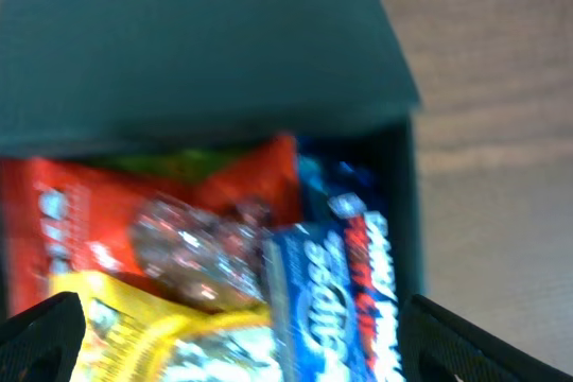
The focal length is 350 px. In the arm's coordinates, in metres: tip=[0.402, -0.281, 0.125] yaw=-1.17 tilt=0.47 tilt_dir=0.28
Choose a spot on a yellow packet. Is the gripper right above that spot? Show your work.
Yellow packet: pixel (166, 340)
Going straight down, the gripper lands at: (227, 262)
Gap right in the picture ~ -0.030 m
Gap up in the picture ~ -0.036 m
Picture right, in the arm's axes = (cos(yaw), sin(yaw)) = (cos(-1.17), sin(-1.17)) = (0.390, -0.921)
Picture up, in the arm's axes = (-sin(yaw), cos(yaw)) = (0.921, 0.390)
Move = gap right * picture right + gap up * picture up = -0.030 * (0.390, -0.921) + (-0.036) * (0.921, 0.390) = (-0.045, 0.014) m
Target = tip + move = (0.402, -0.281) + (-0.045, 0.014) = (0.357, -0.267) m
Distance to move = sqrt((-0.045)**2 + 0.014**2) = 0.047 m
Lined up (within 0.02 m)? 0.047 >= 0.02, so no
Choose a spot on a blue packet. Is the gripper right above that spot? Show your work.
Blue packet: pixel (333, 285)
Going straight down, the gripper lands at: (227, 262)
Gap right in the picture ~ 0.048 m
Gap up in the picture ~ -0.009 m
Picture right, in the arm's axes = (cos(yaw), sin(yaw)) = (cos(-1.17), sin(-1.17)) = (0.390, -0.921)
Picture up, in the arm's axes = (-sin(yaw), cos(yaw)) = (0.921, 0.390)
Move = gap right * picture right + gap up * picture up = 0.048 * (0.390, -0.921) + (-0.009) * (0.921, 0.390) = (0.010, -0.048) m
Target = tip + move = (0.402, -0.281) + (0.010, -0.048) = (0.412, -0.329) m
Distance to move = sqrt(0.010**2 + (-0.048)**2) = 0.049 m
Lined up (within 0.02 m)? 0.049 >= 0.02, so no
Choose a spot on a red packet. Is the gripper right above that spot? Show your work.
Red packet: pixel (48, 237)
Going straight down, the gripper lands at: (227, 262)
Gap right in the picture ~ -0.087 m
Gap up in the picture ~ 0.012 m
Picture right, in the arm's axes = (cos(yaw), sin(yaw)) = (cos(-1.17), sin(-1.17)) = (0.390, -0.921)
Picture up, in the arm's axes = (-sin(yaw), cos(yaw)) = (0.921, 0.390)
Move = gap right * picture right + gap up * picture up = -0.087 * (0.390, -0.921) + 0.012 * (0.921, 0.390) = (-0.023, 0.085) m
Target = tip + move = (0.402, -0.281) + (-0.023, 0.085) = (0.379, -0.196) m
Distance to move = sqrt((-0.023)**2 + 0.085**2) = 0.088 m
Lined up (within 0.02 m)? 0.088 >= 0.02, so no
